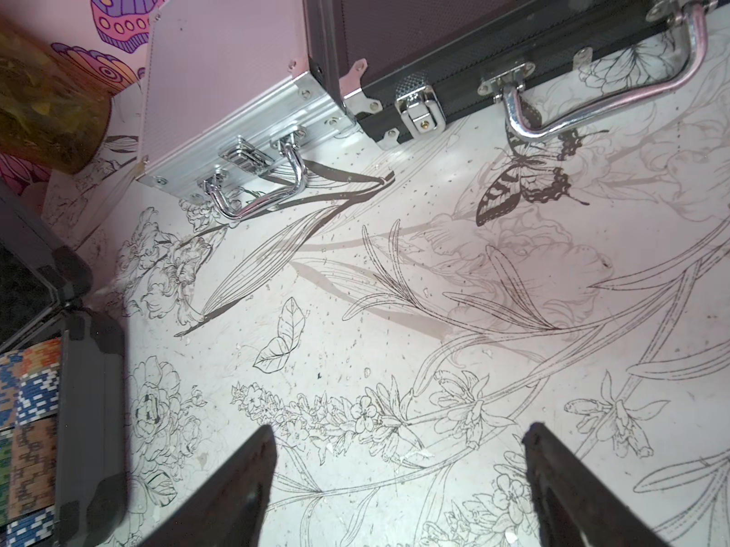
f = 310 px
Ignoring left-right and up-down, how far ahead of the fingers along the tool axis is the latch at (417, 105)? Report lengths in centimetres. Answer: 16.5 centimetres
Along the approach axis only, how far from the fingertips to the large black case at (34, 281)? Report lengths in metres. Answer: 0.209 metres
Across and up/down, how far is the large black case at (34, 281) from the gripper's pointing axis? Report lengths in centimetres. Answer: left 37.4 centimetres, then down 6.3 centimetres
